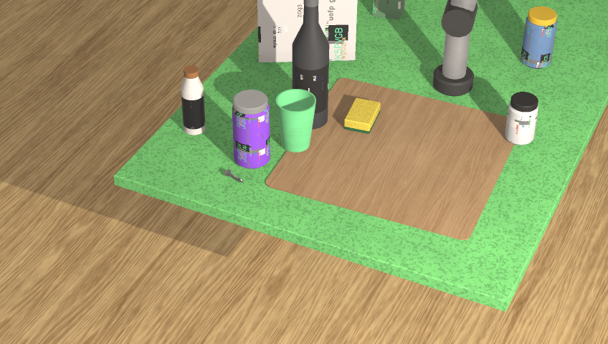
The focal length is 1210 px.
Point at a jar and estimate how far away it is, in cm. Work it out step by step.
Pixel: (251, 129)
Edges: (250, 89), (252, 168)
Size in the image = √((252 − 250)² + (168 − 89)²) = 79 px
Physical size ≈ 16.2 cm
Depth = focal length × physical size ÷ size in the image = 1210 × 16.2 ÷ 79 = 248.1 cm
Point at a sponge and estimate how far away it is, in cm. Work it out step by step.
Pixel: (362, 115)
Edges: (347, 112), (376, 118)
Size in the image = √((376 − 347)² + (118 − 112)²) = 30 px
Physical size ≈ 6.2 cm
Depth = focal length × physical size ÷ size in the image = 1210 × 6.2 ÷ 30 = 250.1 cm
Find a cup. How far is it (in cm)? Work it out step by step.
Pixel: (295, 118)
Edges: (296, 89), (296, 152)
Size in the image = 152 − 89 = 63 px
Physical size ≈ 12.9 cm
Depth = focal length × physical size ÷ size in the image = 1210 × 12.9 ÷ 63 = 247.8 cm
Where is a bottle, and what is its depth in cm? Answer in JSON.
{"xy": [193, 102], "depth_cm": 249.4}
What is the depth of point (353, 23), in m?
2.709
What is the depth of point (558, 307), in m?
3.439
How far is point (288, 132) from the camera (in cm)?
246.2
